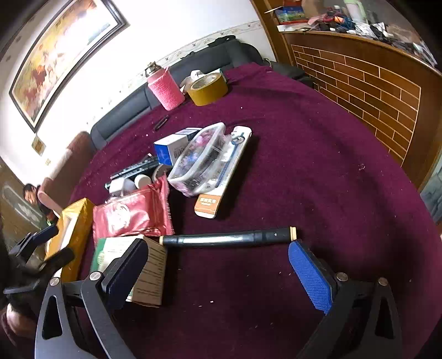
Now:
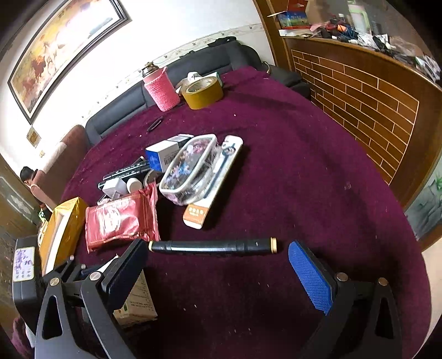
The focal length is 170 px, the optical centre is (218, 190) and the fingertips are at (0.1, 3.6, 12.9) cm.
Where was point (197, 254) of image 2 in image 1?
[211, 246]
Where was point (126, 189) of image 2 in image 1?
[134, 186]
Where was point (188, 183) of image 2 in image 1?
[197, 169]
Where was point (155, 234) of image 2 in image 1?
[166, 228]
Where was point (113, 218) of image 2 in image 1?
[122, 214]
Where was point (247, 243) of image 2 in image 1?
[265, 233]
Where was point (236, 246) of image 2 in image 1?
[253, 237]
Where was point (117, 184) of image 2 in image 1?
[124, 184]
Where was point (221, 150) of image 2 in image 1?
[230, 139]
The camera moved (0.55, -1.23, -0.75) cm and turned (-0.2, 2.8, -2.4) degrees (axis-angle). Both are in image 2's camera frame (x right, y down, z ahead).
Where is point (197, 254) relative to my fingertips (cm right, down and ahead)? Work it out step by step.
In image 1: (211, 246)
Lens distortion: small
With the camera's turn undone = (211, 246) rotated by (0.2, -2.8, 2.4) degrees = (200, 245)
Parallax in y = 245 - 254 = -9 px, too small to triangulate
Estimated depth ~ 17.0 cm
Right of the camera ~ -2.2 cm
Down from the camera ~ 6.7 cm
From the fingertips = (right, down, depth) - fingertips = (-2.2, 6.7, 17.0) - (0.1, 3.6, 12.9) = (-2.3, 3.1, 4.1) cm
Between the fingers? no
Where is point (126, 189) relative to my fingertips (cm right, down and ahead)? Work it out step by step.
In image 1: (134, 186)
Lens distortion: too large to triangulate
Estimated depth ~ 27.9 cm
Right of the camera ~ -16.9 cm
Down from the camera ~ -0.2 cm
From the fingertips = (right, down, depth) - fingertips = (-16.9, -0.2, 27.9) - (0.1, 3.6, 12.9) = (-17.0, -3.8, 15.0) cm
Between the fingers? no
